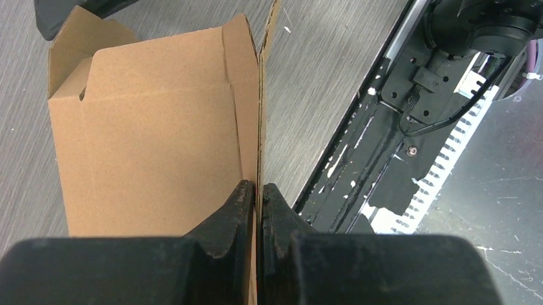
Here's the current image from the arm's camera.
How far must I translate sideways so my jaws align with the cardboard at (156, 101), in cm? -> About 5.0cm left.
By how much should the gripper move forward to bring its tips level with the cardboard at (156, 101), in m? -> 0.037m from the fingertips.
